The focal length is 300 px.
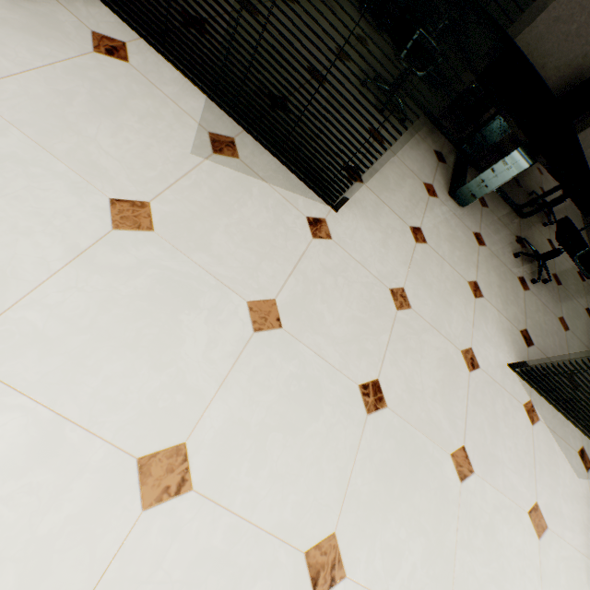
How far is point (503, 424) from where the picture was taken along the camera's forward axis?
212 cm

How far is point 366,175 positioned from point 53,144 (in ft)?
6.63

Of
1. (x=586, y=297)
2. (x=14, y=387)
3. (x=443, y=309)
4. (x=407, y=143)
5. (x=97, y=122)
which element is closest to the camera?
(x=14, y=387)

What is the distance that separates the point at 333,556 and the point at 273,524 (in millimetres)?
311

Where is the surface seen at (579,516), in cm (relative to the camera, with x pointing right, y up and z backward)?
(209, -163, -217)

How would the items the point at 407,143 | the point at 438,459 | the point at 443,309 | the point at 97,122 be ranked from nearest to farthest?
the point at 97,122 < the point at 438,459 < the point at 443,309 < the point at 407,143

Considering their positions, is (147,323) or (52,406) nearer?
(52,406)

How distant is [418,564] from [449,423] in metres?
0.76

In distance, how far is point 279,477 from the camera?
1221mm

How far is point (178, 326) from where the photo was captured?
48.8 inches

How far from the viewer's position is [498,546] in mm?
1675

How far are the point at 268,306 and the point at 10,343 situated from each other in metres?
0.96

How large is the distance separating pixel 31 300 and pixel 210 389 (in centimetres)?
70

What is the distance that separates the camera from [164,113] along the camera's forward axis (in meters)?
1.62

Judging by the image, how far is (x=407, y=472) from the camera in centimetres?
155

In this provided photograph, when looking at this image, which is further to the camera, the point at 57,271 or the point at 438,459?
the point at 438,459

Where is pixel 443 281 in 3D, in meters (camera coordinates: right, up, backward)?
(1.22, 0.11, -2.42)

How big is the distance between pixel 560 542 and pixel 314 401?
6.79 feet

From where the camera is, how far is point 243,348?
4.42ft

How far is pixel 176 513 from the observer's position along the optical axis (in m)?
1.01

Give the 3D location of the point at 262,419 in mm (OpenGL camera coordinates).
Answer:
(-141, -539, -1272)

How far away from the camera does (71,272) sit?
1.12 m

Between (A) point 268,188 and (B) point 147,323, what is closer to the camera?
(B) point 147,323
